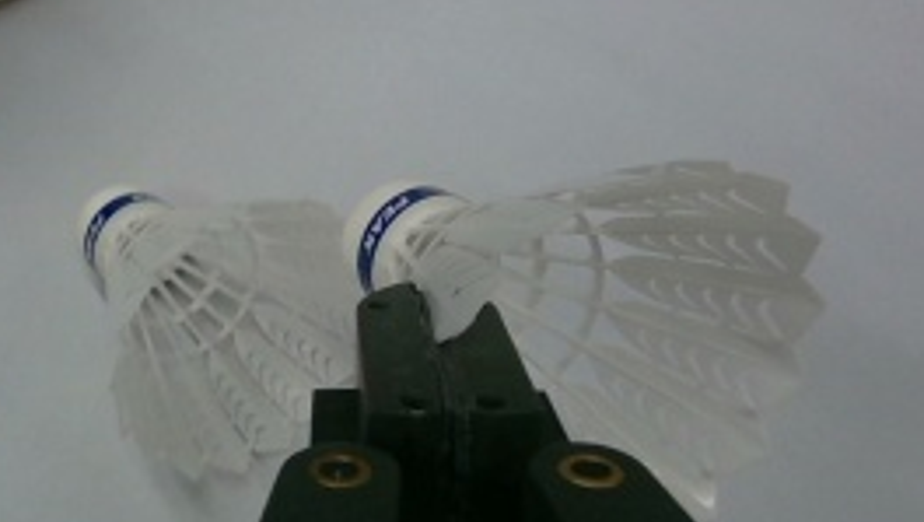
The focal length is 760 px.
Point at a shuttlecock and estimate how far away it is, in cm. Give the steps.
Location: (218, 278)
Edge pixels: (208, 208), (258, 452)
Size in the image = sqrt((258 - 208)^2 + (452 - 208)^2) = 249 px
Actual size: about 5.9 cm
Depth = focal length * actual size / size in the image = 760 * 5.9 / 249 = 18.0 cm
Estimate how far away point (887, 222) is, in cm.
18.0
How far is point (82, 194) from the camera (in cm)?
22.9
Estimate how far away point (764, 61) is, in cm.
20.9
